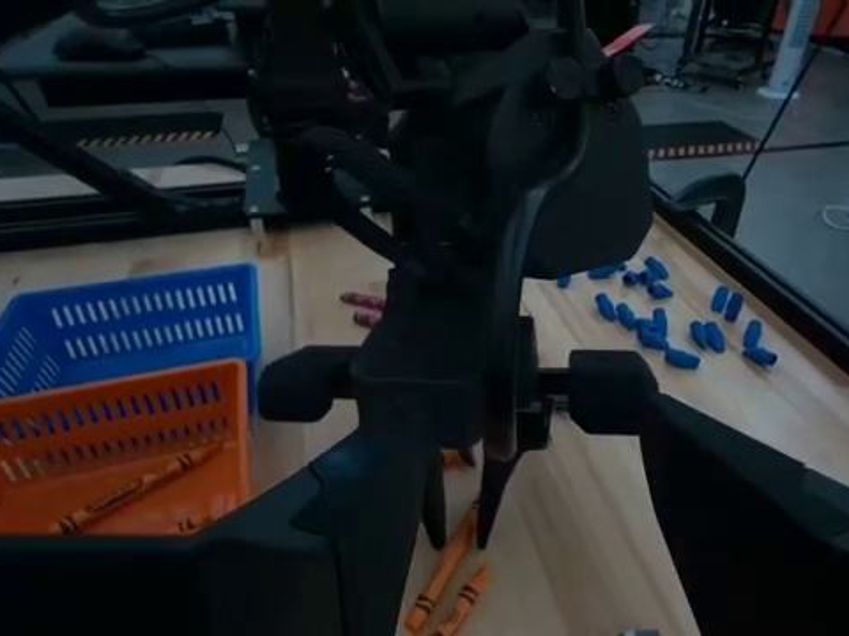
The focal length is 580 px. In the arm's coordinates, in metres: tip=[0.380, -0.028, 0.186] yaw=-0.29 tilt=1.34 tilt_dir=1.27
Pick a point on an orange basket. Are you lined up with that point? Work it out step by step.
Orange basket: pixel (15, 460)
Spot straight below the gripper: below the image
Offset right in the image ≈ -0.258 m
Offset up in the image ≈ 0.134 m
Image right, in the arm's axes = (cos(yaw), sin(yaw)) = (cos(-0.29), sin(-0.29)) = (0.958, -0.286)
Image up, in the arm's axes = (-sin(yaw), cos(yaw)) = (0.286, 0.958)
Move = offset right · image right + offset up · image up = -0.258 · (0.958, -0.286) + 0.134 · (0.286, 0.958) = (-0.209, 0.202) m
Goal = tip + move = (0.380, -0.028) + (-0.209, 0.202) = (0.171, 0.174) m
Length of the move = √((-0.209)² + 0.202²) = 0.291 m
Lined up (within 0.02 m)? 0.291 ≥ 0.02, so no
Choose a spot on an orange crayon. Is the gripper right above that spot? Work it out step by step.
Orange crayon: pixel (80, 520)
Spot straight below the gripper: below the image
Offset right in the image ≈ -0.212 m
Offset up in the image ≈ 0.107 m
Image right, in the arm's axes = (cos(yaw), sin(yaw)) = (cos(-0.29), sin(-0.29)) = (0.958, -0.286)
Image up, in the arm's axes = (-sin(yaw), cos(yaw)) = (0.286, 0.958)
Move = offset right · image right + offset up · image up = -0.212 · (0.958, -0.286) + 0.107 · (0.286, 0.958) = (-0.172, 0.163) m
Goal = tip + move = (0.380, -0.028) + (-0.172, 0.163) = (0.208, 0.135) m
Length of the move = √((-0.172)² + 0.163²) = 0.237 m
Lined up (within 0.02 m)? 0.237 ≥ 0.02, so no
